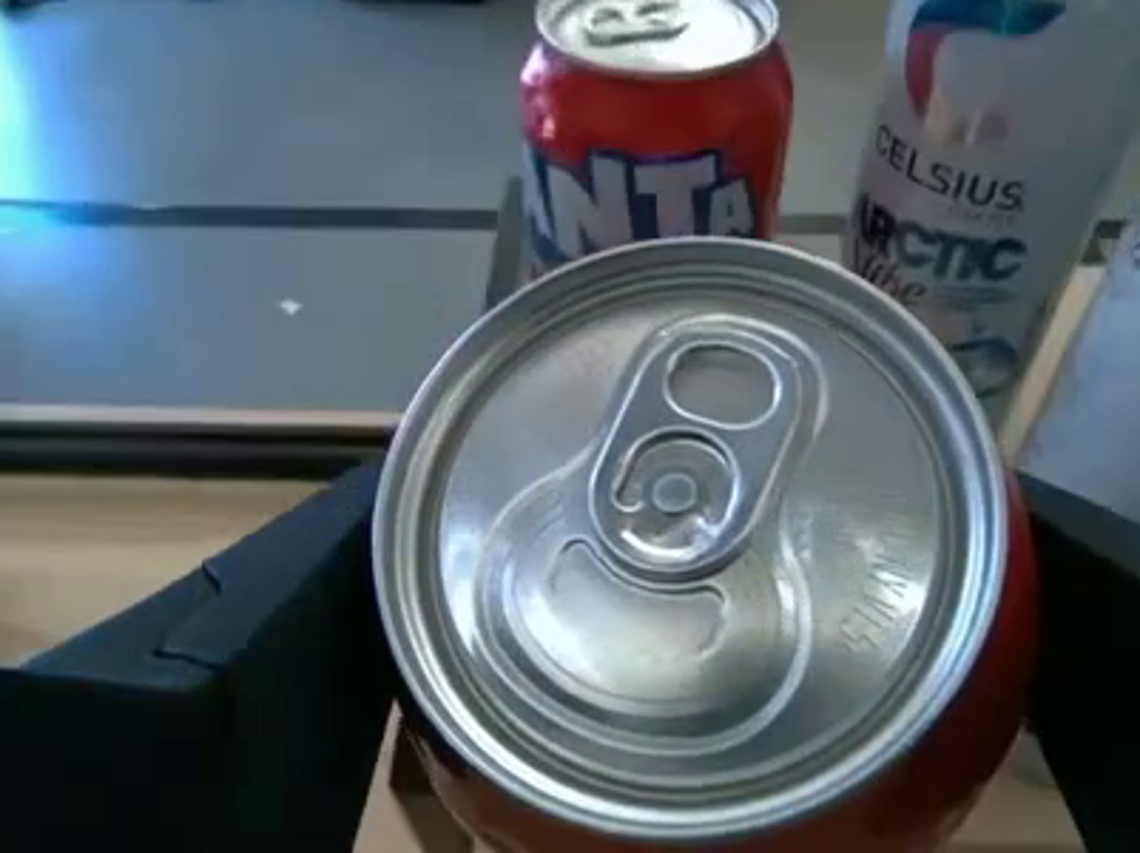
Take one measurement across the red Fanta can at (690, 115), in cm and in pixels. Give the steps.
True span ≈ 6.2 cm
Endpoints: (521, 115), (791, 115)
Apparent span = 791 − 521 = 270 px
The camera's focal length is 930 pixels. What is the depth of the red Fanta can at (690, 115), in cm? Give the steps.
Depth = focal length × true span / apparent span = 930 × 6.2 / 270 = 21.4 cm
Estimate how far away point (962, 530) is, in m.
0.079
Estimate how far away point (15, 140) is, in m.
2.333
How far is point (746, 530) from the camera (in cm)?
8.0
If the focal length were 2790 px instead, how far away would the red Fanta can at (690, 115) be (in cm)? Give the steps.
Depth = focal length × true span / apparent span = 2790 × 6.2 / 270 = 64.1 cm
